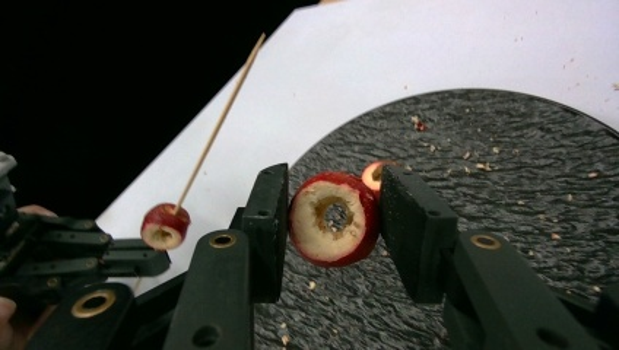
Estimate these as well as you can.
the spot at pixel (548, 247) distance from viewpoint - 134 mm
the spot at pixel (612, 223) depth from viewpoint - 123 mm
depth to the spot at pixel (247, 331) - 48 mm
